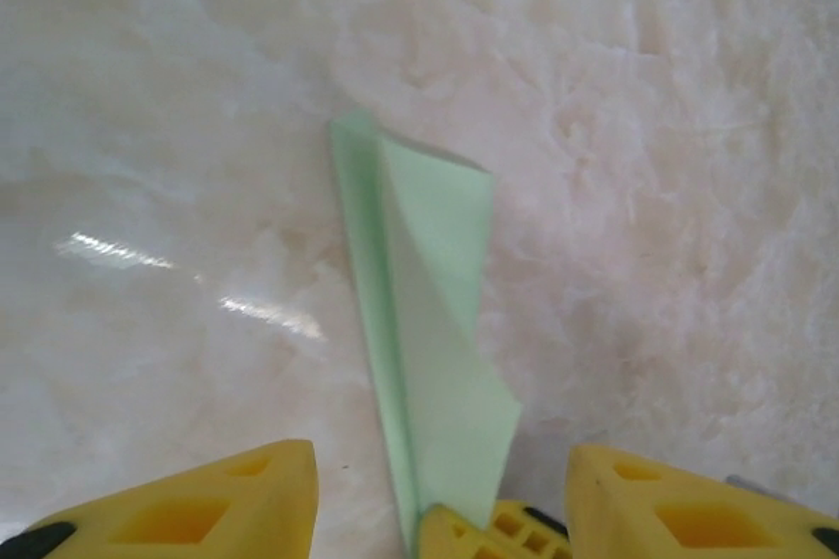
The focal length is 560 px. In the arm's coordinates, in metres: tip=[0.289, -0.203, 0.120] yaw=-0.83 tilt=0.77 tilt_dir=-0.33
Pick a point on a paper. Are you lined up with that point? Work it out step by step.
Paper: pixel (417, 207)
Going straight down, the gripper lands at: (222, 343)
Gap right in the picture: about 0.075 m
Gap up in the picture: about 0.043 m
Picture right, in the arm's axes = (cos(yaw), sin(yaw)) = (cos(-0.83), sin(-0.83)) = (0.675, -0.738)
Picture up, in the arm's axes = (-sin(yaw), cos(yaw)) = (0.738, 0.675)
Move = gap right * picture right + gap up * picture up = 0.075 * (0.675, -0.738) + 0.043 * (0.738, 0.675) = (0.082, -0.026) m
Goal = tip + move = (0.289, -0.203) + (0.082, -0.026) = (0.371, -0.229) m
Length of the move = sqrt(0.082^2 + (-0.026)^2) = 0.086 m
Lined up (within 0.02 m)? 0.086 >= 0.02, so no
